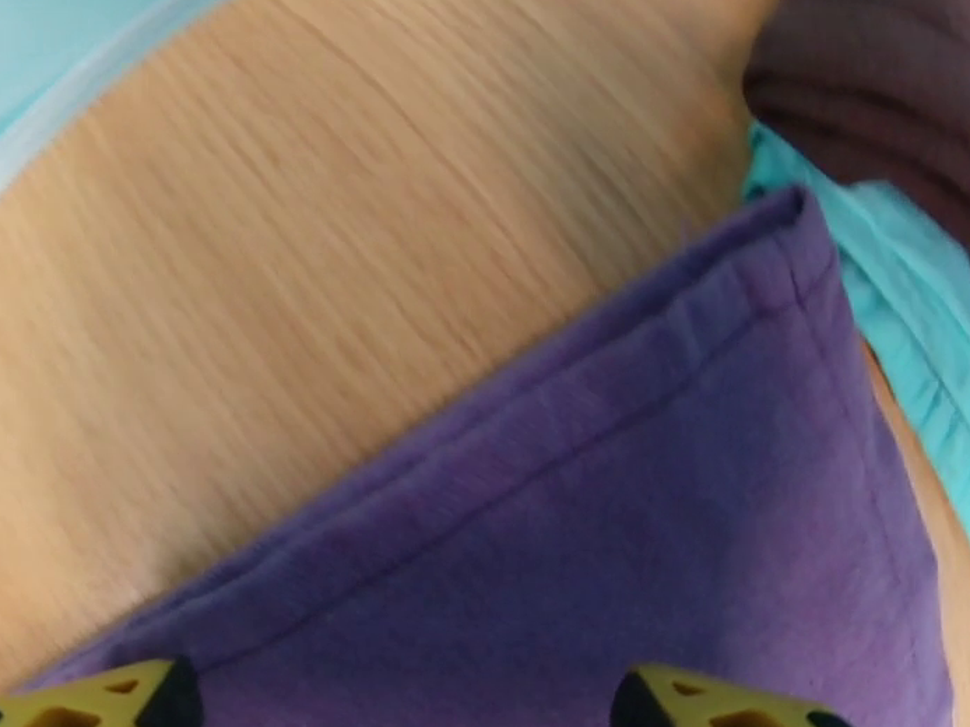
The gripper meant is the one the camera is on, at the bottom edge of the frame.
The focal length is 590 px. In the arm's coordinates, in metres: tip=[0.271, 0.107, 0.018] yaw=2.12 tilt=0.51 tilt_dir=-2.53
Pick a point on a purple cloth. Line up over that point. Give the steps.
Purple cloth: pixel (677, 487)
Where the gripper would land: (425, 684)
Gap right in the picture ≈ 0.045 m
Gap up in the picture ≈ 0.036 m
Picture right, in the arm's axes = (cos(yaw), sin(yaw)) = (cos(2.12), sin(2.12)) = (-0.522, 0.853)
Picture up, in the arm's axes = (-sin(yaw), cos(yaw)) = (-0.853, -0.522)
Move = gap right × picture right + gap up × picture up = 0.045 × (-0.522, 0.853) + 0.036 × (-0.853, -0.522) = (-0.054, 0.020) m
Target = tip + move = (0.271, 0.107) + (-0.054, 0.020) = (0.217, 0.127) m
Length of the move = √((-0.054)² + 0.020²) = 0.058 m
Lined up already (within 0.02 m)? 0.058 ≥ 0.02, so no
